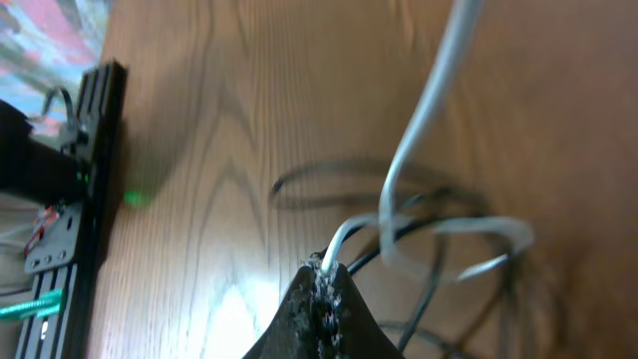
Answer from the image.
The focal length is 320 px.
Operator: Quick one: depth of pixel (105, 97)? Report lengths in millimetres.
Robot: 443 mm.
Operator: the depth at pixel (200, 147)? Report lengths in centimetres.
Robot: 37.4 cm.
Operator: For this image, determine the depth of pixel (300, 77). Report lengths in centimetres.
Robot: 36.7 cm.
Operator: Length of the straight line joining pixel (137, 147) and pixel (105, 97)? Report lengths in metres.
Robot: 0.101 m.
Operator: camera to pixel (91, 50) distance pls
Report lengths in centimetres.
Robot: 86.5 cm.
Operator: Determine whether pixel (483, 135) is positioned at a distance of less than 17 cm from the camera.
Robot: No.
